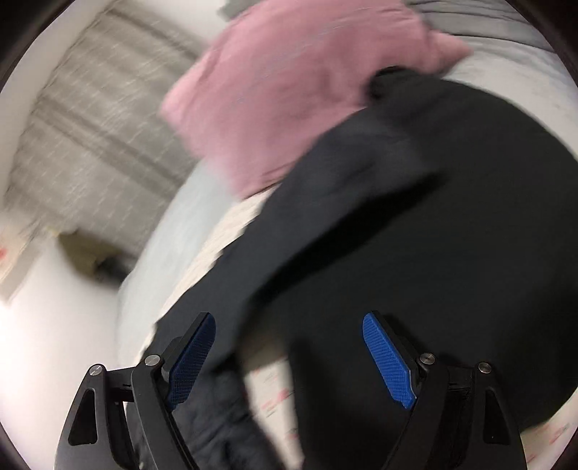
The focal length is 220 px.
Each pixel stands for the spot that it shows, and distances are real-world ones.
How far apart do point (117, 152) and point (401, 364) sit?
245.6 cm

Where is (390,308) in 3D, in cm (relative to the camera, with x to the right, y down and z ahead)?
(7.7, 4.3, 15.4)

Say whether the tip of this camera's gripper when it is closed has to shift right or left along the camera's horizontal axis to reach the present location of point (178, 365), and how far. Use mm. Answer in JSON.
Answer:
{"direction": "left", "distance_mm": 42}

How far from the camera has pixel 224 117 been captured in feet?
1.160

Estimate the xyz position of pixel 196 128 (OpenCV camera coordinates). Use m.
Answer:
(-0.197, -0.260, 0.389)

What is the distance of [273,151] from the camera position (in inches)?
14.09

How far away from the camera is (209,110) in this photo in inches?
13.98

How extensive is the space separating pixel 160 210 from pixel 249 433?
237.8cm

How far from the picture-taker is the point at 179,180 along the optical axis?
199.3 cm

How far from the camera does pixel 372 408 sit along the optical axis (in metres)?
0.128

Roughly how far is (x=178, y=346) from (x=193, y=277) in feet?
1.509

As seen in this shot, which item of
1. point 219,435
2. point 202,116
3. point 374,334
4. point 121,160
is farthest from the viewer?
point 121,160

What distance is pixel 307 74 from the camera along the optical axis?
0.272 metres

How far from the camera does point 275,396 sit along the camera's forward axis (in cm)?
21.8

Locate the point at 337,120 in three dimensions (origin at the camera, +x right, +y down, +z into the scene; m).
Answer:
(0.075, -0.205, 0.299)

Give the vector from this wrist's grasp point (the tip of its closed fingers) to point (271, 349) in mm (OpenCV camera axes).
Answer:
(-22, 77, 113)

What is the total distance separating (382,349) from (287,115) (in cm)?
35.5

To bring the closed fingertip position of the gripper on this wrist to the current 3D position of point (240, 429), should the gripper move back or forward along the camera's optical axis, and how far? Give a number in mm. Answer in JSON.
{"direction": "forward", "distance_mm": 65}

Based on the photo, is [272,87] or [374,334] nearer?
[374,334]

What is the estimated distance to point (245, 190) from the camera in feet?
1.421

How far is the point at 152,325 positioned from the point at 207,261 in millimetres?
360

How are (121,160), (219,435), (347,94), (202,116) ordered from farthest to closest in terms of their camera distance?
(121,160)
(202,116)
(347,94)
(219,435)

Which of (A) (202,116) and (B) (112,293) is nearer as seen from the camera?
(A) (202,116)

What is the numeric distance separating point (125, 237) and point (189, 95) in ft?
7.507

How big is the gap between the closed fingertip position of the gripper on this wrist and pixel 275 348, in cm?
13.3

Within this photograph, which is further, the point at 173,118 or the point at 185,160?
the point at 185,160

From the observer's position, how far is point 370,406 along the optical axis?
0.130 meters
